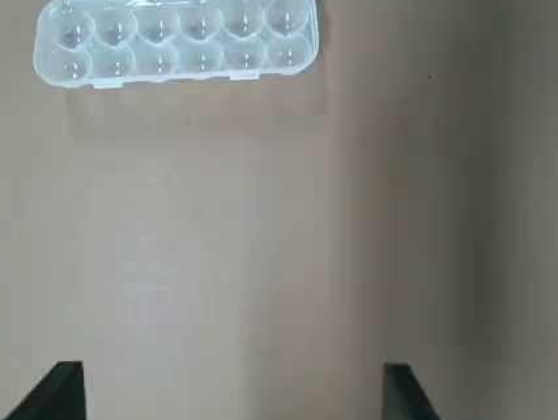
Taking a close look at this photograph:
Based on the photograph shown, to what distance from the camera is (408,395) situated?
4.76 inches

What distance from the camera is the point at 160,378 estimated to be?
0.637 meters

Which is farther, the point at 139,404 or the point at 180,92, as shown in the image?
the point at 139,404

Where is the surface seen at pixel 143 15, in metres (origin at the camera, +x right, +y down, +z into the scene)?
(-0.155, -0.222, 0.569)

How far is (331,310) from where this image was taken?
24.72 inches

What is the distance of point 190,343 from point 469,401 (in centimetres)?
35.9

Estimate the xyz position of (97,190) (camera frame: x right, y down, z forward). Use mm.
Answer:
(-219, -24, 605)

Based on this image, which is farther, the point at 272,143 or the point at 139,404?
the point at 139,404

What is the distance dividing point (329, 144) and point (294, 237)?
0.119 metres

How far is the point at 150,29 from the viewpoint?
57.1 cm

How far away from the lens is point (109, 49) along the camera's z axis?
56.8cm

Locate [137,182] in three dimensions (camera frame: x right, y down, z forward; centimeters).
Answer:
(-17.0, -3.3, 60.5)

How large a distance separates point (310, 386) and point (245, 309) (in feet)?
0.423

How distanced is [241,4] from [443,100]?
0.850ft

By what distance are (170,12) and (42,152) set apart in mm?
225

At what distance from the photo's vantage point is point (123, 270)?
61.8cm

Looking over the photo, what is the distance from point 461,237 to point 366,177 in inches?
5.42

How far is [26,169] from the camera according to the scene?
0.600 meters

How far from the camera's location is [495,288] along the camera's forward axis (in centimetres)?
62.7

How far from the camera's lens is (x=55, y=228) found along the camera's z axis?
2.002ft
